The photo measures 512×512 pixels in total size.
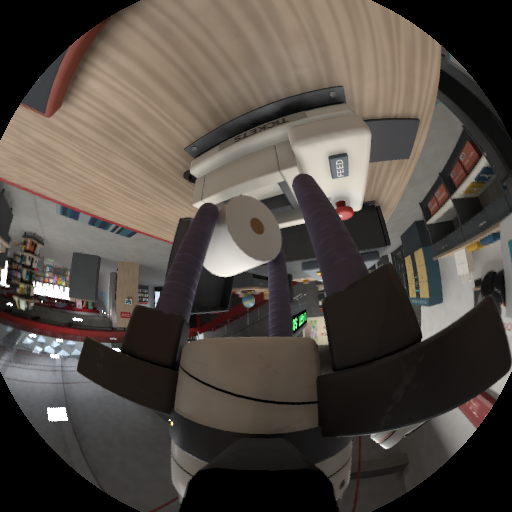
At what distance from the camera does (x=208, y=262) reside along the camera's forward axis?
0.147m

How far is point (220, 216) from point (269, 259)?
0.050 m

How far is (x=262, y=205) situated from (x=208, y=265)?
0.073 metres

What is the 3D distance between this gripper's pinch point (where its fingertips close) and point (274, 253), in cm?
3.3

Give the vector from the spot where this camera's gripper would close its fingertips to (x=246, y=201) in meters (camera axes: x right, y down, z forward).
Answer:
(-0.013, -0.012, -0.001)

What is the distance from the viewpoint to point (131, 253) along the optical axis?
360.7 cm

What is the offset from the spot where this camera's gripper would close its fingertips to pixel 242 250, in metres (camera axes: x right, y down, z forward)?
(-0.015, 0.030, -0.020)

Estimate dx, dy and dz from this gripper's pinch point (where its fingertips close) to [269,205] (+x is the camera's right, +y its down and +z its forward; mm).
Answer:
(16, -48, 127)

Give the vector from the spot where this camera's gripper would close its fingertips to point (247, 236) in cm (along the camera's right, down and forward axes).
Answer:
(-1.2, 1.9, -1.3)

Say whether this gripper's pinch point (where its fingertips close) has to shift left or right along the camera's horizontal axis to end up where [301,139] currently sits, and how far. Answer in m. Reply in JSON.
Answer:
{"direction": "right", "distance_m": 0.036}

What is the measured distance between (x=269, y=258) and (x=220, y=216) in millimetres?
50

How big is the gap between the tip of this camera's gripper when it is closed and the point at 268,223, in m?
0.012

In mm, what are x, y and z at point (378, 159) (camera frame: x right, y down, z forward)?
(202, -159, 195)

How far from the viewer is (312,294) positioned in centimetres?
809.4

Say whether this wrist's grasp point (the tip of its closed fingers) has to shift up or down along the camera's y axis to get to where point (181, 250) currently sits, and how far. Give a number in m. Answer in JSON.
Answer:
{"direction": "down", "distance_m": 0.030}

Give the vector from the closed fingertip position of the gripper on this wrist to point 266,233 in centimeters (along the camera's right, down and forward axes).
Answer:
(0.3, 1.5, 0.3)

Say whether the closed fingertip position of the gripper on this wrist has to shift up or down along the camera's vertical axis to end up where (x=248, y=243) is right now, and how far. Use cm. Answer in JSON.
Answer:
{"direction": "down", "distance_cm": 2.4}

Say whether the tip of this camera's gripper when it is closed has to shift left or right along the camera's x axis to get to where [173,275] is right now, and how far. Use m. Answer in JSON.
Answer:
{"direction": "left", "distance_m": 0.045}

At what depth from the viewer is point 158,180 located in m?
0.248

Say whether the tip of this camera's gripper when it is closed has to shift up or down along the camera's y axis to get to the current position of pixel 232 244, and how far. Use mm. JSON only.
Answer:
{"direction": "down", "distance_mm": 25}
